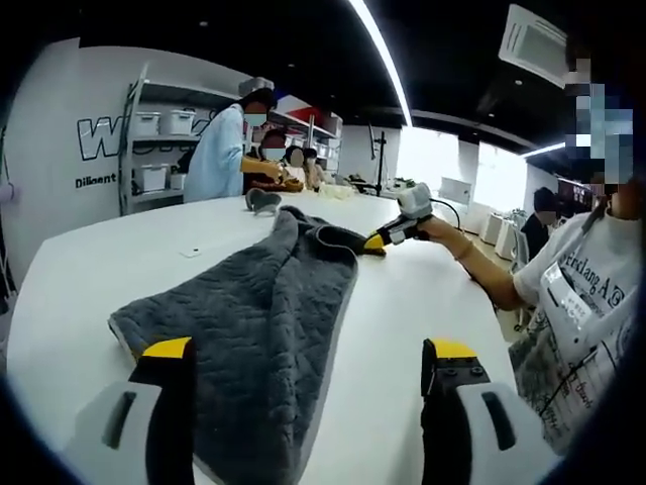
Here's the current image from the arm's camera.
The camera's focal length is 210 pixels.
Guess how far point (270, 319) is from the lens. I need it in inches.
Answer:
Measured from the camera, point (270, 319) is 9.0 inches away.
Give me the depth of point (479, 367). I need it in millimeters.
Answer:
Seen from the camera, point (479, 367) lies at a depth of 63 millimeters.
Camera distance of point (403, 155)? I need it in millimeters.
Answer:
In this image, the depth of point (403, 155) is roughly 5174 millimeters.
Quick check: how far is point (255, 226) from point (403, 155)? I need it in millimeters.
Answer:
Point (255, 226) and point (403, 155) sit about 5765 millimeters from each other.
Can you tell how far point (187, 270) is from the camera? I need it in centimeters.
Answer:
The z-distance from the camera to point (187, 270) is 32.4 centimeters.
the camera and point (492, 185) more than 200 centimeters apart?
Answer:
Yes.
